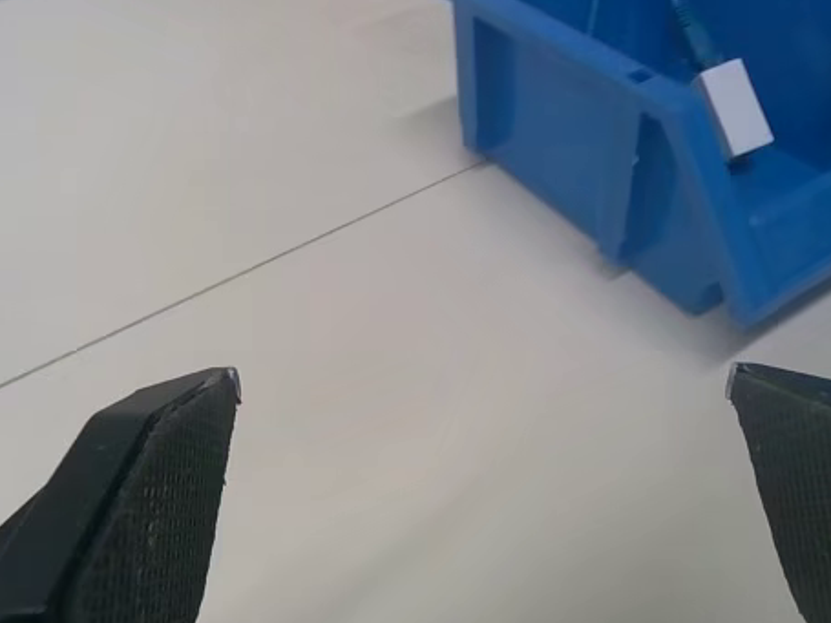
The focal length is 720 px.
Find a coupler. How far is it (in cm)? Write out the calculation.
Location: (736, 106)
Opposite edges: (717, 66), (752, 151)
Size in pixels = √((752 - 717)² + (151 - 66)²) = 92 px
Real size ≈ 3.6 cm
Distance from the camera = focal length · real size / size in pixels = 720 · 3.6 / 92 = 28.2 cm
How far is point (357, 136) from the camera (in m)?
0.334
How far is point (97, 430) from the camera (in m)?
0.076
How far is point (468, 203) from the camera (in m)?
0.293
